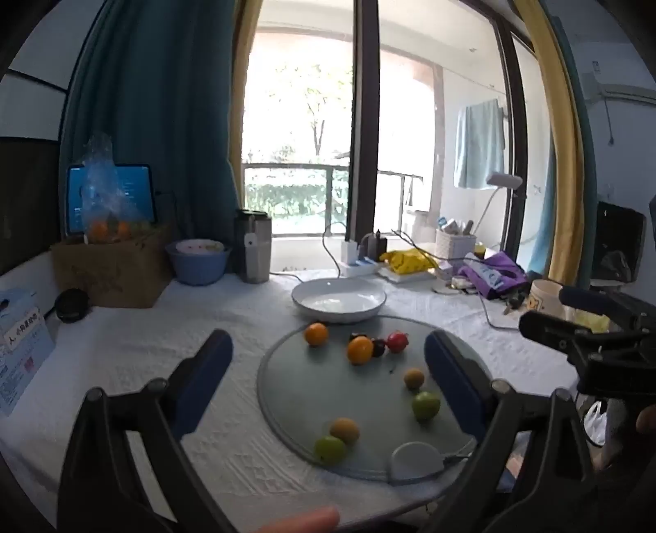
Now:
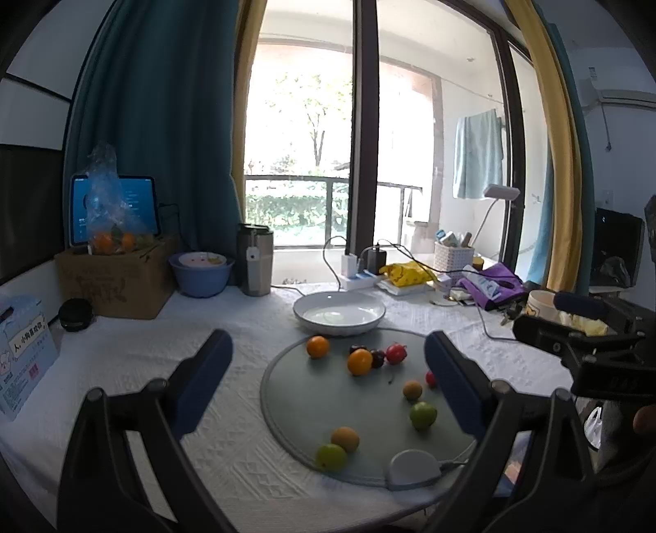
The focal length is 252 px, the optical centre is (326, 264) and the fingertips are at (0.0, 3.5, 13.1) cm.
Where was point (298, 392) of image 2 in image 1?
[296, 381]
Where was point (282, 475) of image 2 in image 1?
[278, 469]
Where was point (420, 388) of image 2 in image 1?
[422, 376]
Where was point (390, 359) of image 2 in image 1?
[392, 347]
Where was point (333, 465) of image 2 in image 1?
[331, 458]
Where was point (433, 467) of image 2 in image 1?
[436, 461]
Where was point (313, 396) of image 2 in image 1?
[311, 385]
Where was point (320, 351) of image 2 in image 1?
[319, 338]
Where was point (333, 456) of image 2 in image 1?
[332, 449]
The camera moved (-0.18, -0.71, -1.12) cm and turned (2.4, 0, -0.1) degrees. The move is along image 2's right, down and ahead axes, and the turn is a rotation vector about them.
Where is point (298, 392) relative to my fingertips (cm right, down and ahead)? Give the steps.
Match in image 1: (296, 381)
Lens distortion: too large to triangulate
Depth ≈ 28.7 cm
Right of the camera ≈ -3.5 cm
Down from the camera ≈ 16.2 cm
From the fingertips = (right, down, depth) - fingertips = (-3.5, 16.2, 28.7) - (0.0, 3.5, 13.1) = (-3.5, 12.7, 15.6) cm
Would closing now pinch that exact spot? no
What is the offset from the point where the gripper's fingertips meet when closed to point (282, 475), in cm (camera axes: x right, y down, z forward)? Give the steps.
Match in image 1: (278, 469)
Lens distortion: too large to triangulate
Depth ≈ 16.9 cm
Right of the camera ≈ -4.1 cm
Down from the camera ≈ 19.6 cm
From the fingertips = (right, down, depth) - fingertips = (-4.1, 19.6, 16.9) - (0.0, 3.5, 13.1) = (-4.1, 16.1, 3.8) cm
Would closing now pinch that exact spot? no
